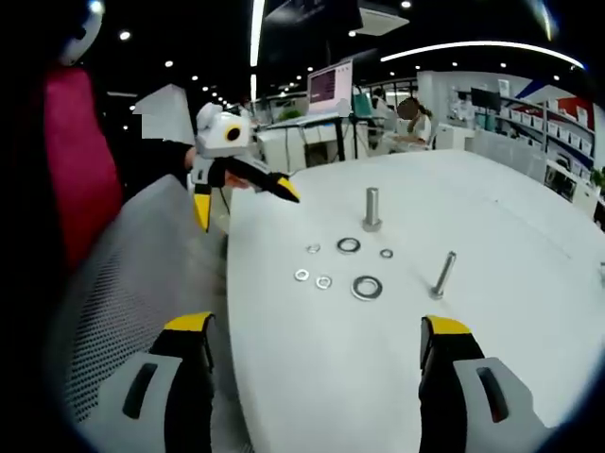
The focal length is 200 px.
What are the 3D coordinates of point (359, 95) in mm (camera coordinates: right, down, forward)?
(475, -1279, 1537)

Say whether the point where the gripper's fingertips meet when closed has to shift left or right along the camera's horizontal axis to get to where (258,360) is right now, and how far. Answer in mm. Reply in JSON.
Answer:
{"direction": "left", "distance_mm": 53}

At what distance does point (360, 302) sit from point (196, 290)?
200mm

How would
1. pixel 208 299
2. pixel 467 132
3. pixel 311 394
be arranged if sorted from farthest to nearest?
1. pixel 467 132
2. pixel 208 299
3. pixel 311 394

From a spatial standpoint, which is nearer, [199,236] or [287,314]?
[287,314]

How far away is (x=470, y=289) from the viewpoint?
17.8 centimetres

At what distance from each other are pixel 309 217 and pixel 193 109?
5.45m

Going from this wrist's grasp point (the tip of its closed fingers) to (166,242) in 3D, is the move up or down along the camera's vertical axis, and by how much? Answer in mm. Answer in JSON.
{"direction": "up", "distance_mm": 48}

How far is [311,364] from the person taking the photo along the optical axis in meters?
0.15

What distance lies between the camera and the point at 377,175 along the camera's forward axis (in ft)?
1.73

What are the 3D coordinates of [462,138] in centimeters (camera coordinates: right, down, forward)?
(273.8, -166.4, 251.1)

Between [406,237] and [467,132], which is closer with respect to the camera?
[406,237]

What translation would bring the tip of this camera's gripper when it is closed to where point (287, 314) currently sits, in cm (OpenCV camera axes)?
(-2.7, 2.9, 7.8)

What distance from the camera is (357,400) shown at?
0.12 meters

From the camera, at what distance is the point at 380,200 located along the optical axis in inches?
15.53

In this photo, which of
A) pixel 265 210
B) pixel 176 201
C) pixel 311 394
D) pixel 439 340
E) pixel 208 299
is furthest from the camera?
pixel 265 210

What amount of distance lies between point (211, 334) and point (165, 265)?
159 millimetres

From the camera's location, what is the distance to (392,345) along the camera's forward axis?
15.3 centimetres

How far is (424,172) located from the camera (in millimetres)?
523

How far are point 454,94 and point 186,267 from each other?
18.247 feet

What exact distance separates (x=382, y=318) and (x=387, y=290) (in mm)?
39

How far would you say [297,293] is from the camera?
0.23 m

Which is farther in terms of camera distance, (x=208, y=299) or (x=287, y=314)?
(x=208, y=299)

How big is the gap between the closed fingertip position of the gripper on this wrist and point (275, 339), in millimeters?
80

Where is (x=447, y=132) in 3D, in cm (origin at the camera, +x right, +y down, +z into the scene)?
(236.7, -169.3, 252.4)

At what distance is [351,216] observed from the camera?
35.7 cm

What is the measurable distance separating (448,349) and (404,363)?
0.10 metres
